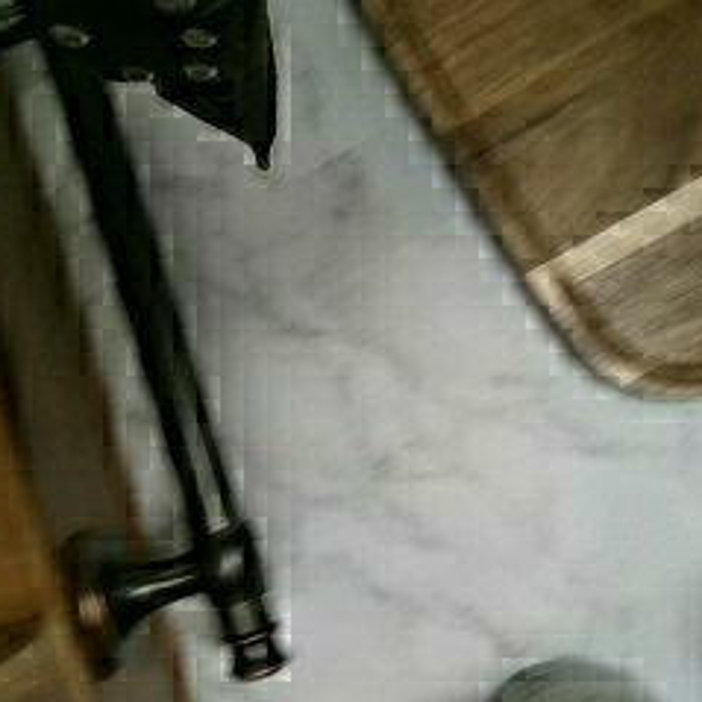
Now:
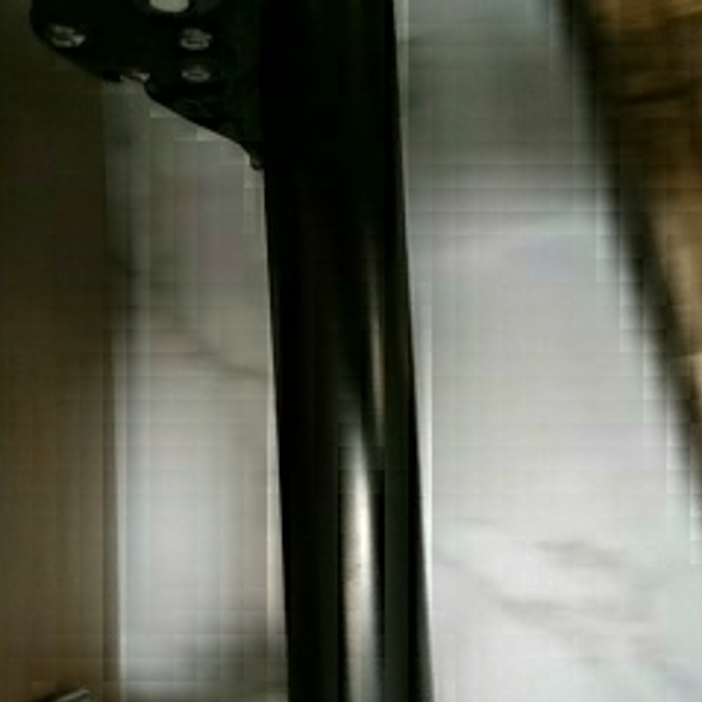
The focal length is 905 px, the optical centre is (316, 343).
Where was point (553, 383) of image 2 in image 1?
[470, 304]
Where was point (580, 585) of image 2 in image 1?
[508, 397]
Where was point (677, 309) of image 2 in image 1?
[513, 254]
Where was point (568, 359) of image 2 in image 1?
[474, 291]
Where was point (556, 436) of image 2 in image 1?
[478, 329]
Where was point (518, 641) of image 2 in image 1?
[486, 432]
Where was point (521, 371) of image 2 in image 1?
[453, 303]
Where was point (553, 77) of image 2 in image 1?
[431, 155]
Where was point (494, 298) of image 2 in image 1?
[431, 271]
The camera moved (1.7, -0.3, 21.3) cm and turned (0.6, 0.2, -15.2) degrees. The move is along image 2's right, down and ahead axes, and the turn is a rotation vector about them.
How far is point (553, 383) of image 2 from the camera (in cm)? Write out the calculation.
In image 1: (470, 304)
Lens distortion: small
With the camera's turn undone = (470, 304) rotated by (-0.6, -0.2, 15.2) degrees = (470, 355)
Disparity in x = 470 - 553 = -83 px
Pixels from centre = 470 - 316 = 154 px
Depth = (focal length * move right - pixels from centre * move ahead) / disparity = (905 * 1.7 - 154 * 21.3) / (-83) = (1538.5 - 3280.2) / (-83) = -1741.7 / (-83) = 21.0 cm
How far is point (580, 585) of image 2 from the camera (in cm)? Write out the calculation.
In image 1: (508, 397)
Lens distortion: small
With the camera's turn undone = (508, 397) rotated by (-0.6, -0.2, 15.2) degrees = (483, 454)
Disparity in y = 454 - 585 = -131 px
Pixels from centre = 454 - 343 = 111 px
Depth = (focal length * move down - pixels from centre * move ahead) / disparity = (905 * (-0.3) - 111 * 21.3) / (-131) = (-271.5 - 2364.3) / (-131) = -2635.8 / (-131) = 20.1 cm
